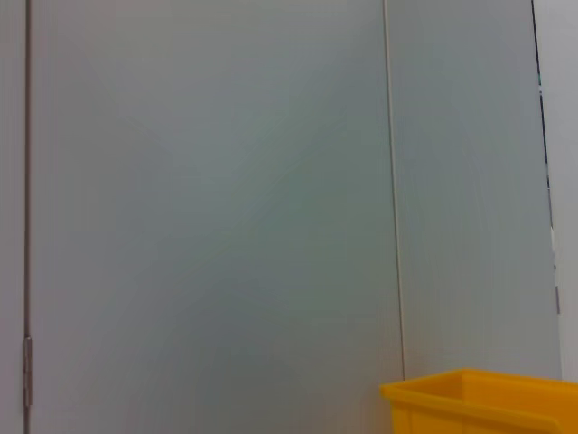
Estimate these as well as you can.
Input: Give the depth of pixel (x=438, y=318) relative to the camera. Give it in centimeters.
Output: 67.8 centimeters
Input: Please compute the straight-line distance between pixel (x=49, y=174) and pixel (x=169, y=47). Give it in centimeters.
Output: 15.2 centimeters
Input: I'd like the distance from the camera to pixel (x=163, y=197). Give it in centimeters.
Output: 44.8 centimeters
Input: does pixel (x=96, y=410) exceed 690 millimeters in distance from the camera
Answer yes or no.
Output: no
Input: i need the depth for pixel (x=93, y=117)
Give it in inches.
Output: 16.4 inches
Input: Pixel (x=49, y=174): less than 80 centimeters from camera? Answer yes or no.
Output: yes
